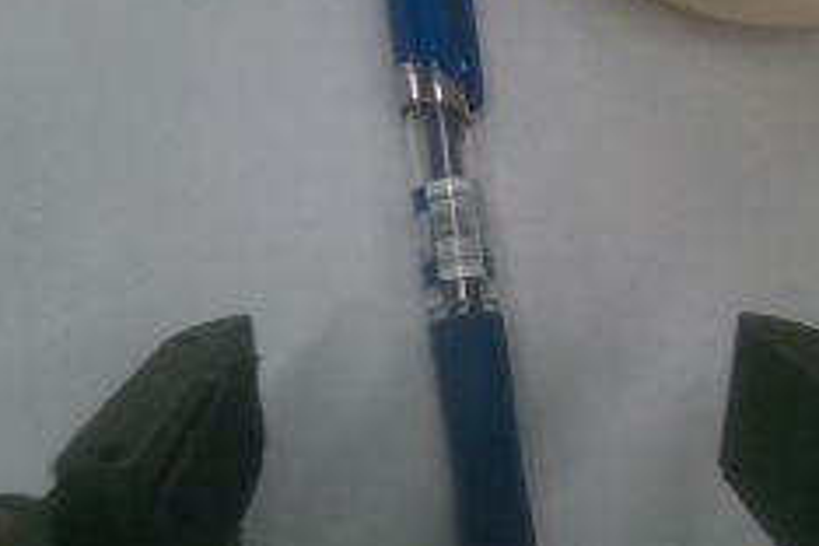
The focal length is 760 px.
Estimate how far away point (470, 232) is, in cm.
12.0
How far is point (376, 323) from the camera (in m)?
0.125
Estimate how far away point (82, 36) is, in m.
0.130
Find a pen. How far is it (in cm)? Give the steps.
Pixel: (495, 481)
Endpoints: (424, 293), (493, 284)
Size in the image = √((493 − 424)² + (293 − 284)²) = 70 px
Actual size ≈ 1.1 cm
Distance = focal length × actual size / size in the image = 760 × 1.1 / 70 = 11.9 cm
